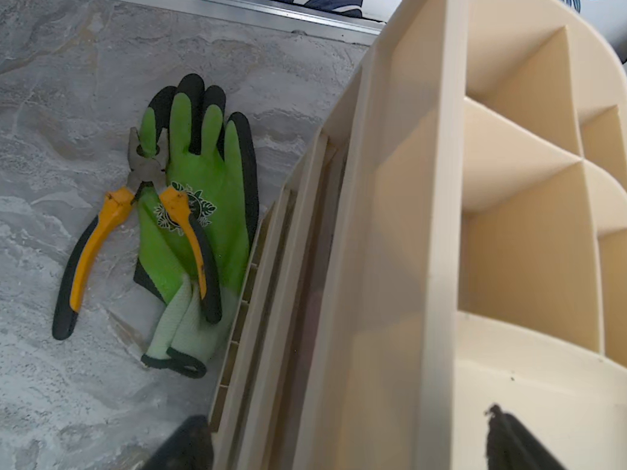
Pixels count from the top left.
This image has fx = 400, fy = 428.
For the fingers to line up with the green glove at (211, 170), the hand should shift 12.2 cm to the left.
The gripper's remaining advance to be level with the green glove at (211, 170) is 26.4 cm.
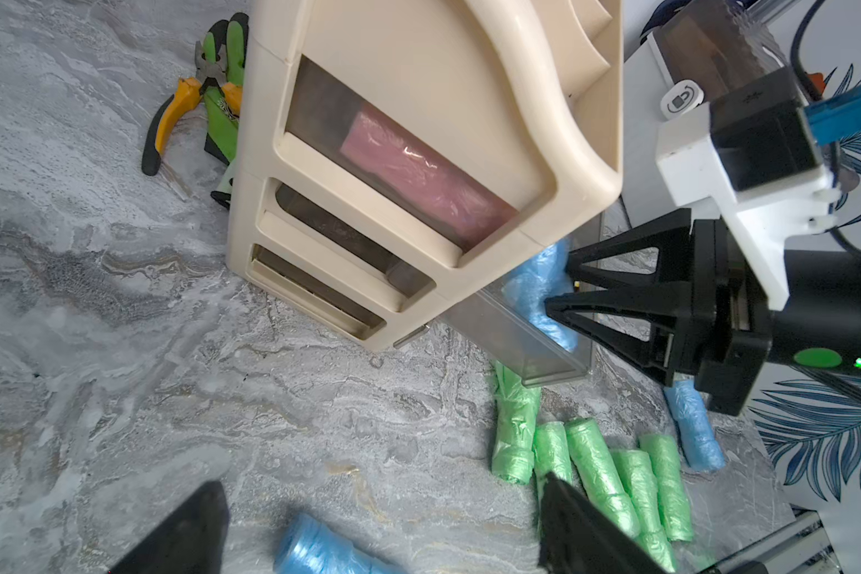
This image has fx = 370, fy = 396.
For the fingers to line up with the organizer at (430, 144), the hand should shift 1.9 cm to the right.
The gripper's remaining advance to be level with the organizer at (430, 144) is 11.1 cm.
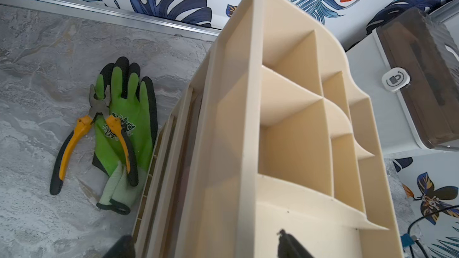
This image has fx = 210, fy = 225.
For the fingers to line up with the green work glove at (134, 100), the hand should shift 12.4 cm to the left.
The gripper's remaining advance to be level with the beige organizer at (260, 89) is 4.0 cm.
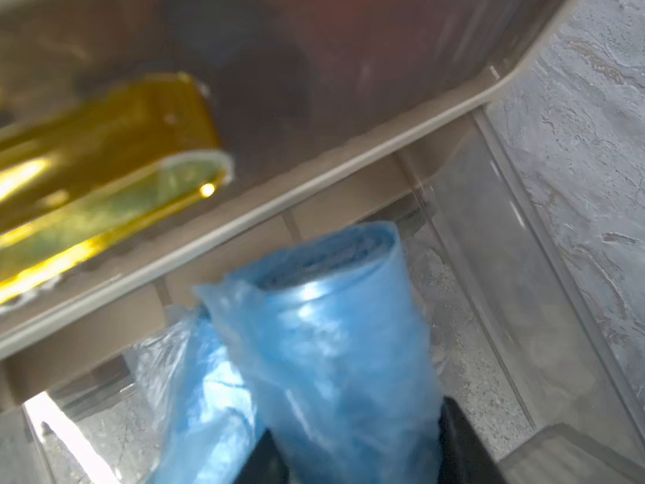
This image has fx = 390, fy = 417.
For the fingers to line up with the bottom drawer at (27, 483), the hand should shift 17.9 cm to the left.
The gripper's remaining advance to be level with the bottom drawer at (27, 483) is 5.6 cm.
